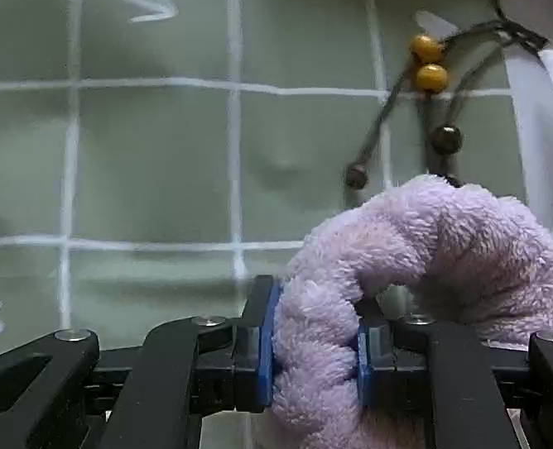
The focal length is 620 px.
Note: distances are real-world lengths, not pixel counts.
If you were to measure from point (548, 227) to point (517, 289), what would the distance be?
9.9cm

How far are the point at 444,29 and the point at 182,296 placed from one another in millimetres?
128

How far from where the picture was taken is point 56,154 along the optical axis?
174 mm

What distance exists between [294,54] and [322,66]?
0.010 m

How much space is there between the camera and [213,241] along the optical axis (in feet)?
0.595

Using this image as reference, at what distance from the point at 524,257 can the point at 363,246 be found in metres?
0.033

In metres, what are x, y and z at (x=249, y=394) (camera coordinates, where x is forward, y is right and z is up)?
(0.097, -0.004, -0.027)

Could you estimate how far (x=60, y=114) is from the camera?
0.576 feet

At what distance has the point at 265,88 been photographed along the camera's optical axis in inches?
7.46

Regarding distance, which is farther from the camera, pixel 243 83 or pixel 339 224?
pixel 243 83

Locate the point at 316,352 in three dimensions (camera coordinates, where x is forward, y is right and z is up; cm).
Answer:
(10.9, 0.7, -2.3)

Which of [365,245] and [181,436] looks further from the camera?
[365,245]

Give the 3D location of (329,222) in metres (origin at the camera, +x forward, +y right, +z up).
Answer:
(0.123, 0.011, 0.000)

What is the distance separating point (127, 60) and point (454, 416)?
0.146 meters

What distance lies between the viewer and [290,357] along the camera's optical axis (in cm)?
10.9

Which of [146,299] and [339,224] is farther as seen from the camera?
[146,299]

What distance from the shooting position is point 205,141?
0.604ft

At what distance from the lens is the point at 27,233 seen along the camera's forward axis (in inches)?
6.70

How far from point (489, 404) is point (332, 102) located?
13.5cm

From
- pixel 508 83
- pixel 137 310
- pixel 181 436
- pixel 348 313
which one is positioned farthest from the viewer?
pixel 508 83

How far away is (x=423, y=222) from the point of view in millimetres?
118

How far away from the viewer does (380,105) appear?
19.8 cm

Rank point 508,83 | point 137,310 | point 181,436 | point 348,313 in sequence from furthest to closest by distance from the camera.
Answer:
point 508,83 > point 137,310 > point 348,313 > point 181,436
